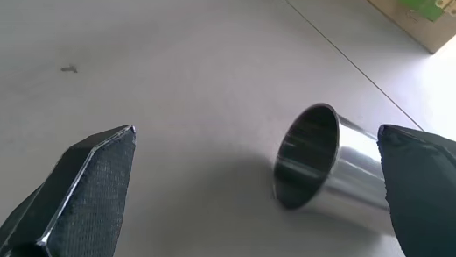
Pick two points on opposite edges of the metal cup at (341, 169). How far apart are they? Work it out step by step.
Physical size ≈ 4.7 cm
Edges: (330, 215), (353, 124)
Size in pixels = √((353 − 330)² + (215 − 124)²) = 94 px
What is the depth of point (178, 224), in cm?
16.5
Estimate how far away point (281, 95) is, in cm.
24.3
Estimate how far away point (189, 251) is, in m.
0.160
